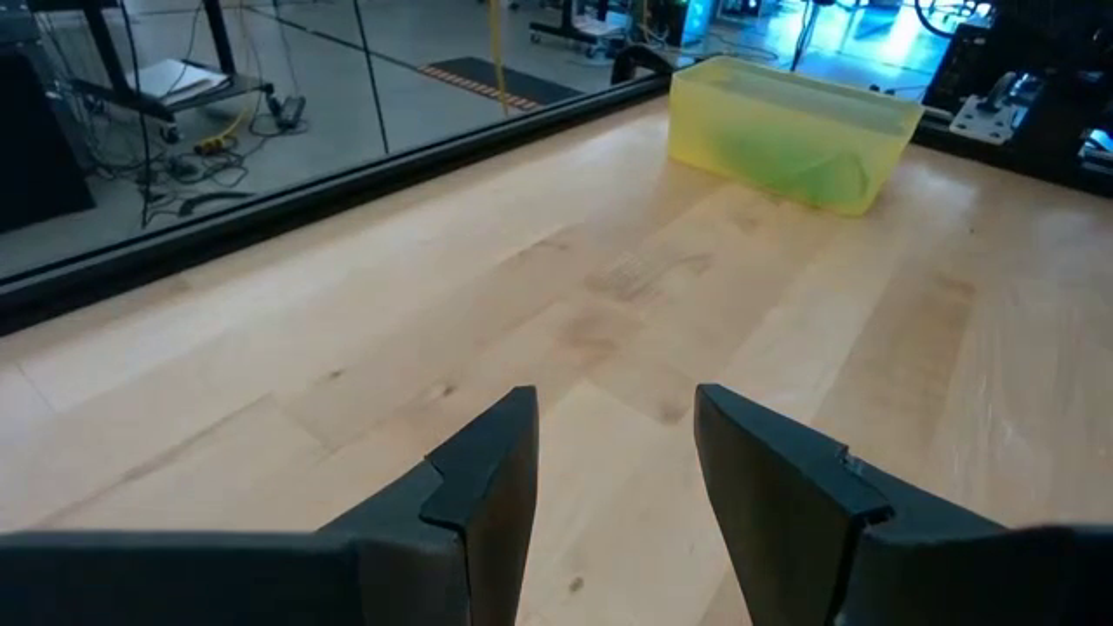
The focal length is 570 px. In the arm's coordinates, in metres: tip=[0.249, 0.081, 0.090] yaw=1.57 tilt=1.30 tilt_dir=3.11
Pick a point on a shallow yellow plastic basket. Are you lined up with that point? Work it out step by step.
Shallow yellow plastic basket: at (786, 131)
Spot straight below the gripper: below the picture
Offset right in the picture: about 0.164 m
Offset up in the picture: about 0.350 m
Picture right, in the arm's axes = (cos(yaw), sin(yaw)) = (cos(1.57), sin(1.57)) = (0.001, 1.000)
Picture up, in the arm's axes = (-sin(yaw), cos(yaw)) = (-1.000, 0.001)
Move = offset right * picture right + offset up * picture up = 0.164 * (0.001, 1.000) + 0.350 * (-1.000, 0.001) = (-0.350, 0.164) m
Goal = tip + move = (0.249, 0.081) + (-0.350, 0.164) = (-0.101, 0.245) m
Length of the move = sqrt((-0.350)^2 + 0.164^2) = 0.387 m
Lined up (within 0.02 m)? 0.387 >= 0.02, so no
